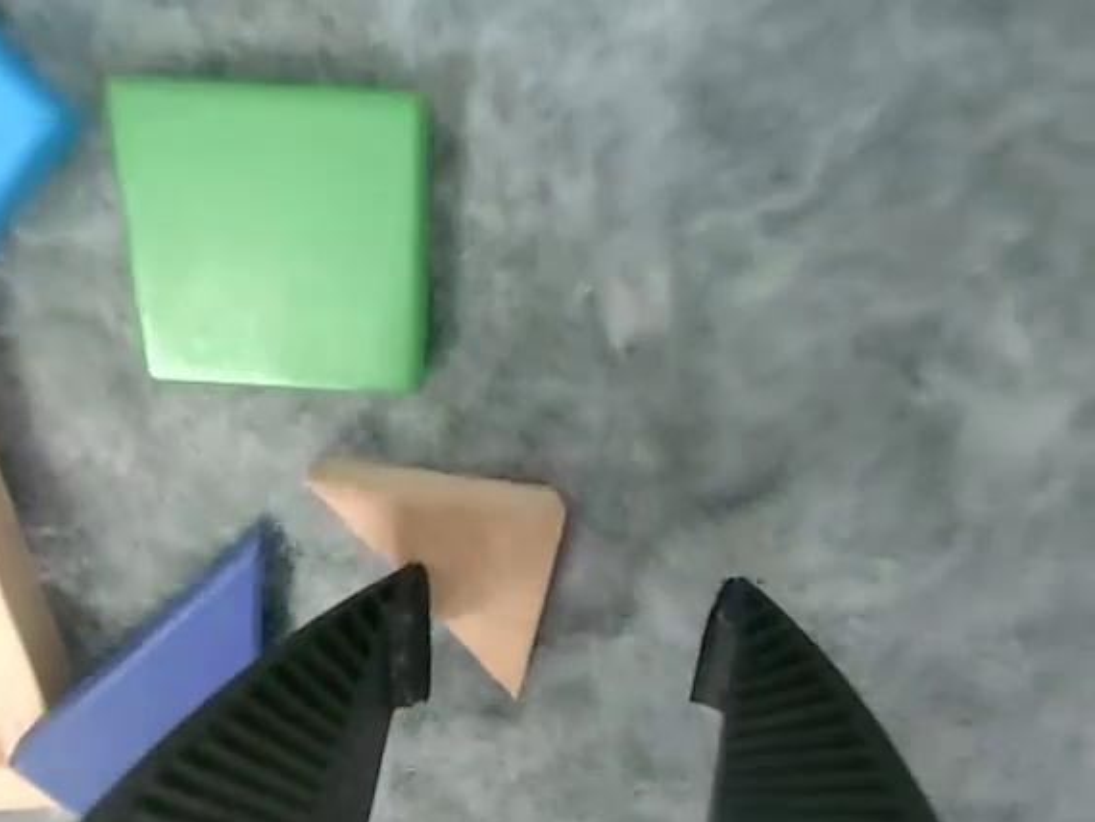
right or left: to end up in the horizontal centre of the frame, which way does the blue triangle seen at (204, 638) move?
a) left b) right
b)
From what you can see, is the green square narrow enough to fit between fingers opened to 17 mm?
a) No b) Yes
a)
State whether the blue triangle seen at (204, 638) lies to the right or left of the small tan triangle seen at (486, 536) as seen in the image.
a) right b) left
b)
For the small tan triangle seen at (486, 536) to end up at the green square, does it shift right or left?
a) right b) left
b)
